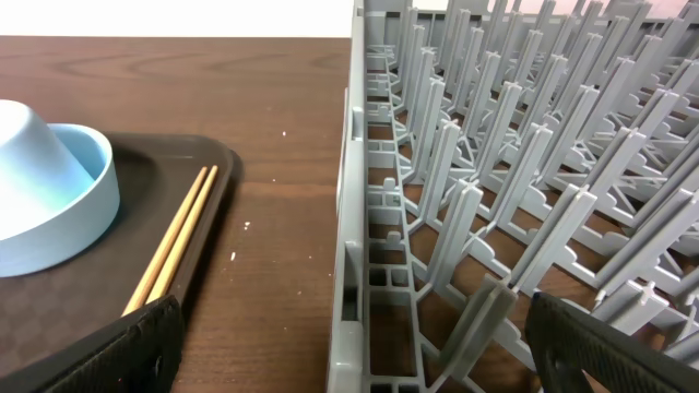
Q: Say the depth of point [549, 28]. Answer in cm.
A: 41 cm
Q: What is the range offset of the dishwasher rack seen at [493, 218] behind point [324, 312]? Answer in cm.
A: 4 cm
Q: Can you tell how far point [464, 233] is from the camera? Answer in cm.
A: 18 cm
Q: Work out how far point [369, 149] is from the camera's viewpoint. Answer in cm.
A: 31 cm
Q: Find which of point [31, 253] and point [87, 141] lies farther from the camera.
A: Point [87, 141]
